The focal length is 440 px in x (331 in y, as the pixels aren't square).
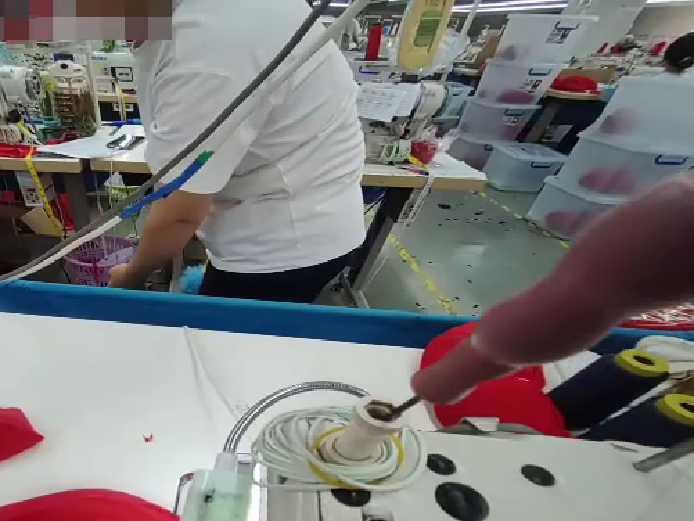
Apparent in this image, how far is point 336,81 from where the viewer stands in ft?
2.15

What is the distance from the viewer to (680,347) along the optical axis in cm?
66.5

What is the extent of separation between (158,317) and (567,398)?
51.0cm

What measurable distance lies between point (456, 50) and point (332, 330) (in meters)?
1.30

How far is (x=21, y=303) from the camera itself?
1.772 feet

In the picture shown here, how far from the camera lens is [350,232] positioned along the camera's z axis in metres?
0.79

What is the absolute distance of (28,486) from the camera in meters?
0.25

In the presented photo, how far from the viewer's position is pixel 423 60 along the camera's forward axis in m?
1.59

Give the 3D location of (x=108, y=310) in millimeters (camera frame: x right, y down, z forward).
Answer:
(-353, 87, 603)

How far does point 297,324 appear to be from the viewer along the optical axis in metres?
0.66

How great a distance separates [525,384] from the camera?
459 millimetres

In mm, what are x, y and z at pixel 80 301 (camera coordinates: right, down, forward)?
(-391, 65, 585)

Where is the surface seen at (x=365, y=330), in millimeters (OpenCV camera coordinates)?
(28, 135, 678)

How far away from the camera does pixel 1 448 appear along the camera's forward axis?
0.26m
